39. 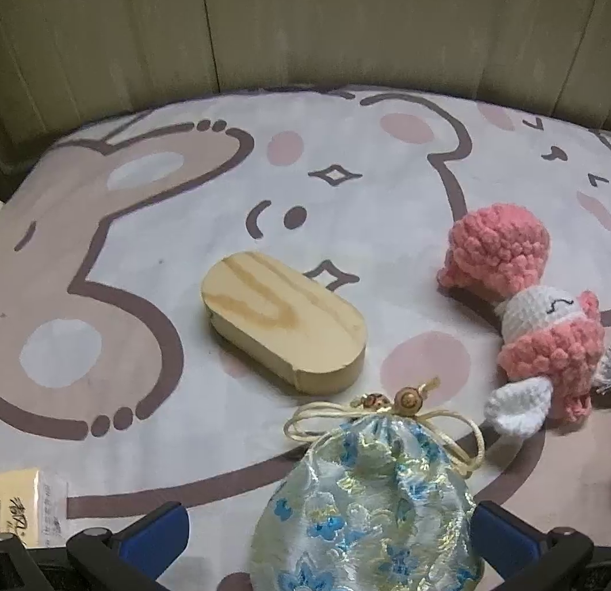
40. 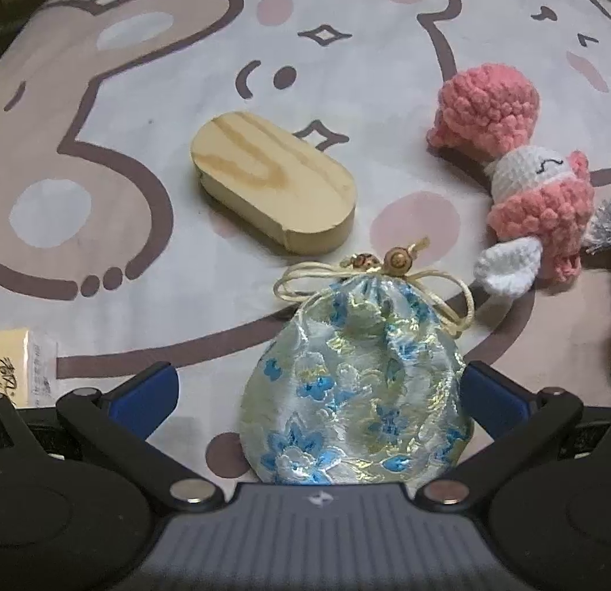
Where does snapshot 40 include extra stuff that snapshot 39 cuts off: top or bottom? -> bottom
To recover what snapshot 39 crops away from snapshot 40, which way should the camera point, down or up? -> down
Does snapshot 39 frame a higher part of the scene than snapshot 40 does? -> yes
